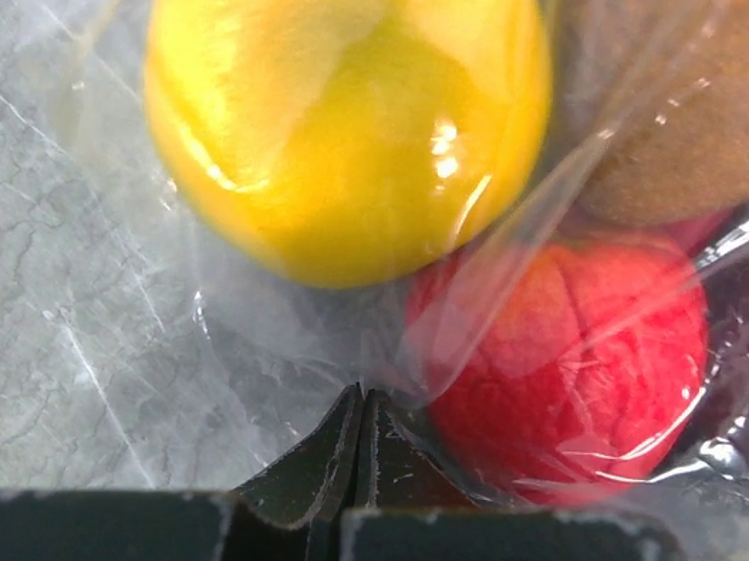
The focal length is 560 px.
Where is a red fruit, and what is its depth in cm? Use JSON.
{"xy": [567, 405], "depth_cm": 11.9}
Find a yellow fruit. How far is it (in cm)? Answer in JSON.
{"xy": [346, 131], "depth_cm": 10.3}
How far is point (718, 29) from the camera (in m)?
0.12
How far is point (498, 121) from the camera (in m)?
0.11
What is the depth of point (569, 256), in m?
0.12
